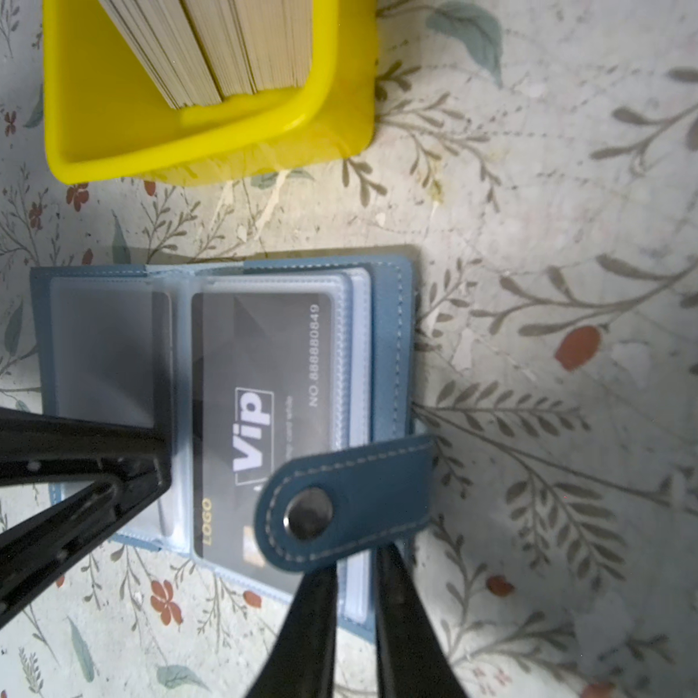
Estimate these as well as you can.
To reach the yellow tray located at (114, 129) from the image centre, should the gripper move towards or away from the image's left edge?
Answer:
towards
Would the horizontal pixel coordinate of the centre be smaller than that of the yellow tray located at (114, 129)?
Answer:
no
